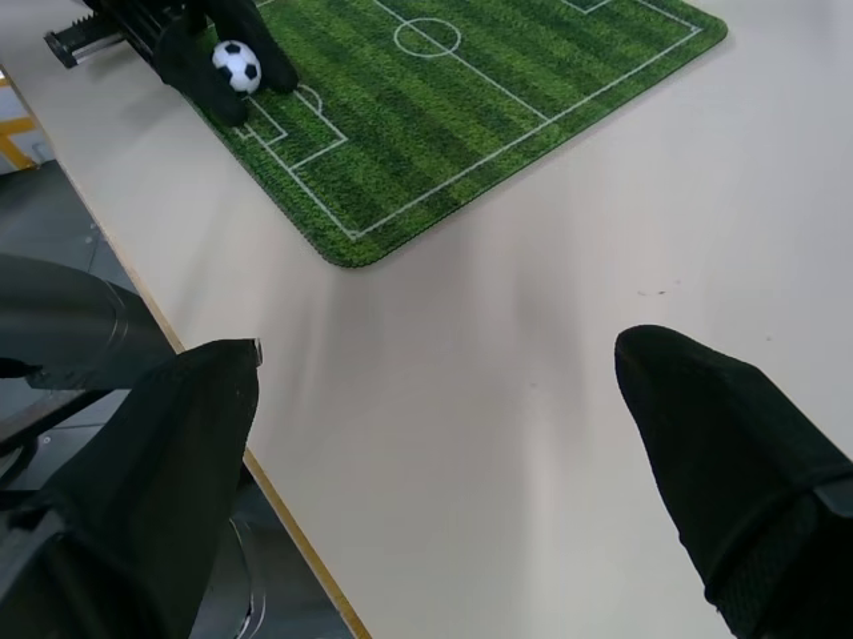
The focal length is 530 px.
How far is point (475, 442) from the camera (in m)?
0.158
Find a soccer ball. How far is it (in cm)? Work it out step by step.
Position in the image: (235, 60)
Opposite edges: (225, 77), (253, 53)
Size in pixels = √((253 - 225)² + (77 - 53)²) = 37 px
Actual size ≈ 1.6 cm
Depth = focal length × actual size / size in pixels = 530 × 1.6 / 37 = 22.9 cm
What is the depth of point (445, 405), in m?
0.165
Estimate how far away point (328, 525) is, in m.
0.149
